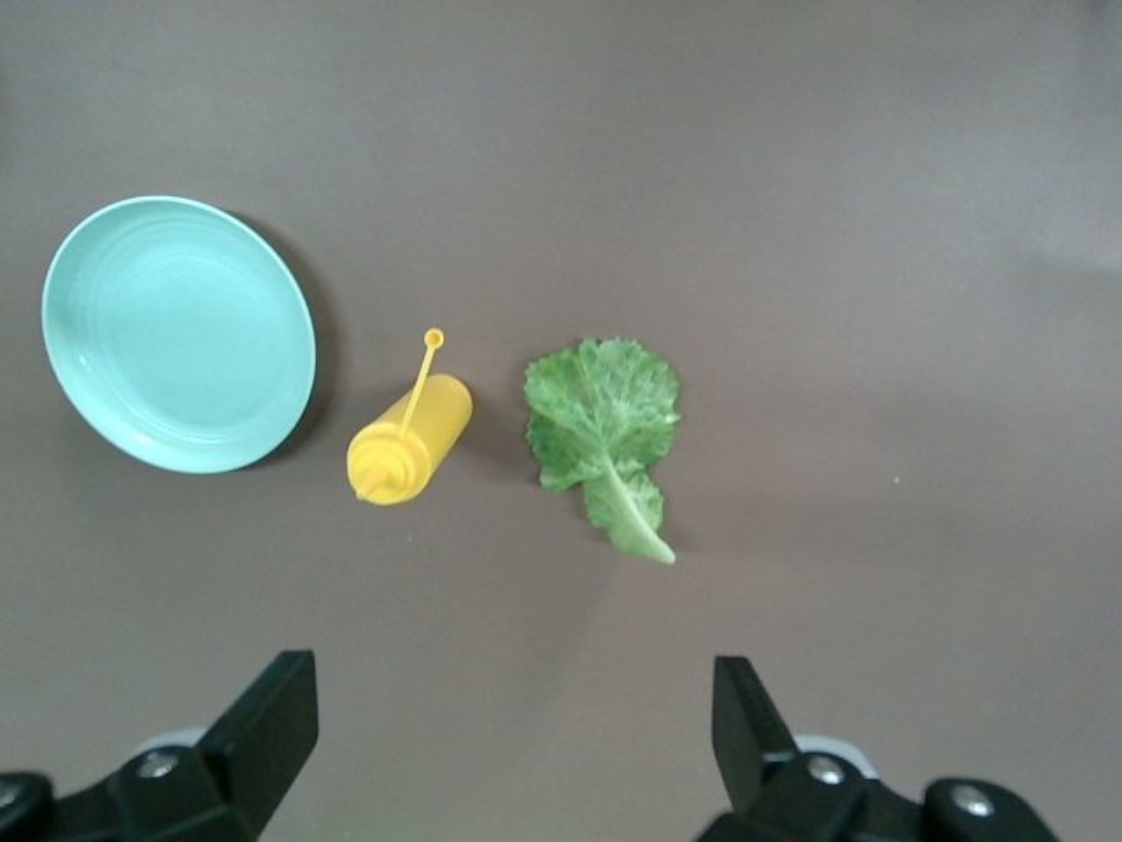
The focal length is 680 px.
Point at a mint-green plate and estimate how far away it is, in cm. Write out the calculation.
Location: (177, 323)
Edges: (74, 230), (283, 438)
Apparent size = sqrt((283 - 74)**2 + (438 - 230)**2) = 295 px
True size ~ 19.8 cm
Distance = focal length * true size / apparent size = 680 * 19.8 / 295 = 45.6 cm
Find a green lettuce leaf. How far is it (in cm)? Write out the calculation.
Location: (602, 399)
Edges: (597, 524), (604, 340)
Apparent size = sqrt((604 - 597)**2 + (524 - 340)**2) = 184 px
True size ~ 13.7 cm
Distance = focal length * true size / apparent size = 680 * 13.7 / 184 = 50.6 cm
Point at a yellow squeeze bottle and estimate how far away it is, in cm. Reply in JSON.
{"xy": [395, 455], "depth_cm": 36.6}
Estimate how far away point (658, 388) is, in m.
0.494
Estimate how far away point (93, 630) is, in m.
0.580
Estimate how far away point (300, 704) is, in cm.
14.3
